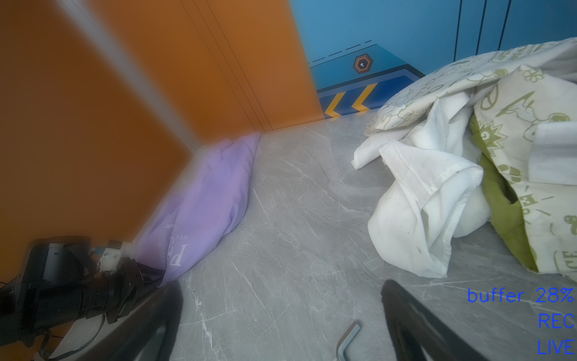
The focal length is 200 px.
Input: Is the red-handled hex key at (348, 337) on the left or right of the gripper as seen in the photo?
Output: The answer is right.
